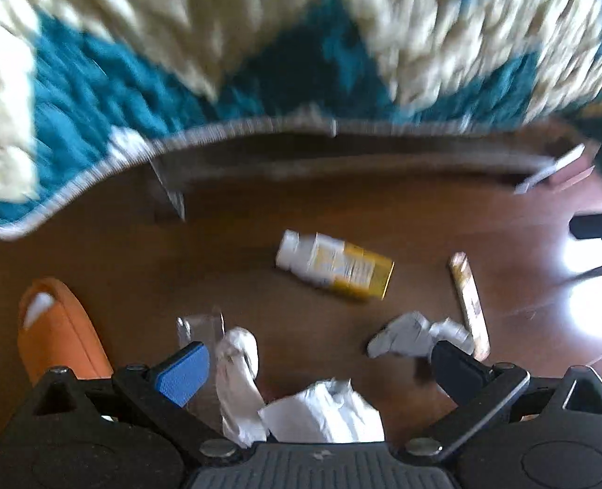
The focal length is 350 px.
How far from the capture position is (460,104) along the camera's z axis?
234 mm

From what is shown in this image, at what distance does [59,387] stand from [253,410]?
30.6cm

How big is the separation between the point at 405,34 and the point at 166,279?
1.223 feet

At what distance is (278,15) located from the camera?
0.148 meters

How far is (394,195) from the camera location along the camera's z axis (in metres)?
0.483

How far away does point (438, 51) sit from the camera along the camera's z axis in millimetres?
175

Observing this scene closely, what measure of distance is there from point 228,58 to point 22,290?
0.439 metres

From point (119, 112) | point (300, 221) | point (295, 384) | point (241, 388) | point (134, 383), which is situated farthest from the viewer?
point (300, 221)

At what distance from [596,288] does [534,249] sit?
19.6 centimetres

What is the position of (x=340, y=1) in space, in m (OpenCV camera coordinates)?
(0.017, -0.119, 0.139)

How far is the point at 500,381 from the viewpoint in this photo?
78 mm

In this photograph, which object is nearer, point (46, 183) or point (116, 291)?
point (46, 183)

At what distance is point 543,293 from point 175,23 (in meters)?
0.604

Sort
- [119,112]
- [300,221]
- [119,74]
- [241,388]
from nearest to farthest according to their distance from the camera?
[119,74], [119,112], [241,388], [300,221]

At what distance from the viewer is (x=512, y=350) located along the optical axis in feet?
1.465

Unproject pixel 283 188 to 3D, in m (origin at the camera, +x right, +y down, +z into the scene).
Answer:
(-0.023, -0.074, 0.463)

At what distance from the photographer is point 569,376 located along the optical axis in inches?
2.85

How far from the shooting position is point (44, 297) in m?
0.341

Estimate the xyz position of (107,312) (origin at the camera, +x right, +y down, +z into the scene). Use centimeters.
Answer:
(-24.7, 8.3, 39.2)

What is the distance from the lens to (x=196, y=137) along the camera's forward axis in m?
0.243

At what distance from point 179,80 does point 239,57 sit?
4.0cm

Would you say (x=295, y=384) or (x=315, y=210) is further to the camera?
(x=315, y=210)
